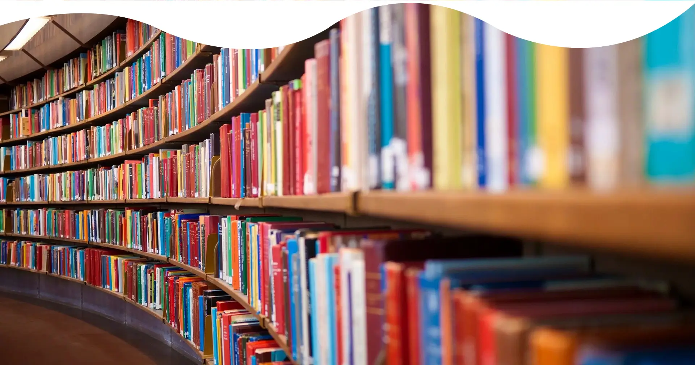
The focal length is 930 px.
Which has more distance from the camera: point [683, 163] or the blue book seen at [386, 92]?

The blue book seen at [386, 92]

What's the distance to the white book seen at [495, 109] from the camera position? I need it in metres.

0.973 m

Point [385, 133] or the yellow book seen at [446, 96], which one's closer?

The yellow book seen at [446, 96]

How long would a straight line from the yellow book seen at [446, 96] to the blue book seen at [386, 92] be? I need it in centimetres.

17.5 cm

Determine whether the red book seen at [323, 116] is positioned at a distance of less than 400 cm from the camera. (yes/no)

Yes

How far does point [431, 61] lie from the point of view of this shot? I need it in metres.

1.109 m

